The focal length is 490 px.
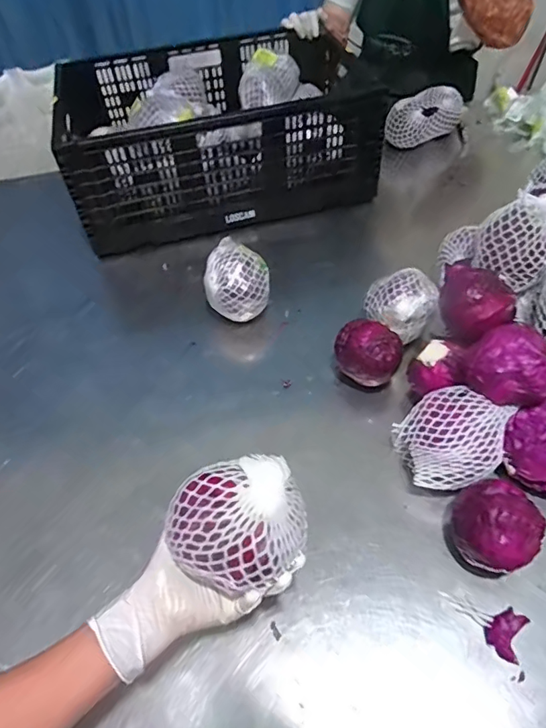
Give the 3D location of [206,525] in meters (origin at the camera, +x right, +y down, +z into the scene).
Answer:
(-0.053, 0.128, 0.388)

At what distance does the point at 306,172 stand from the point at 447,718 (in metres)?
0.854

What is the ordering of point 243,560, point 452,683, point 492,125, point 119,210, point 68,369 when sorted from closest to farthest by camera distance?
1. point 243,560
2. point 452,683
3. point 68,369
4. point 119,210
5. point 492,125

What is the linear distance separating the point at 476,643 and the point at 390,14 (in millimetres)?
1366

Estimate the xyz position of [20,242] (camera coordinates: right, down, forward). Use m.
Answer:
(-0.492, -0.237, 0.950)

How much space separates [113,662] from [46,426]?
0.420 meters

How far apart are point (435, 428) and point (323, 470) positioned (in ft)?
0.540

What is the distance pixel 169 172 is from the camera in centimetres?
87.0

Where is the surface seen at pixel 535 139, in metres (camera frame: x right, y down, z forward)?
(0.582, -0.499, 1.080)

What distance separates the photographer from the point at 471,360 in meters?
0.578

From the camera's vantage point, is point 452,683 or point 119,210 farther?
point 119,210

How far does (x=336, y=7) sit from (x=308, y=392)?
100.9 cm

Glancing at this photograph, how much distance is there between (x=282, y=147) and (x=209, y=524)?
72.6cm

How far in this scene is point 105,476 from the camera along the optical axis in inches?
26.14

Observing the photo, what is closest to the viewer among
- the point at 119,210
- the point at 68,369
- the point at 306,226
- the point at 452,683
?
the point at 452,683

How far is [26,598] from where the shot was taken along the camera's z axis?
56.9 cm

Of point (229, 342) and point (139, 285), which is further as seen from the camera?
point (139, 285)

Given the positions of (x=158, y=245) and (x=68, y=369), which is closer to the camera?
(x=68, y=369)

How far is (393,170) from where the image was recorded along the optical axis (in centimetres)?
118.4

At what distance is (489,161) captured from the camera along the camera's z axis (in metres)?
1.149

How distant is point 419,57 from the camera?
125.0cm

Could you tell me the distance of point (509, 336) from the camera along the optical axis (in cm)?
55.4

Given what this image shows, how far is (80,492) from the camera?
653mm
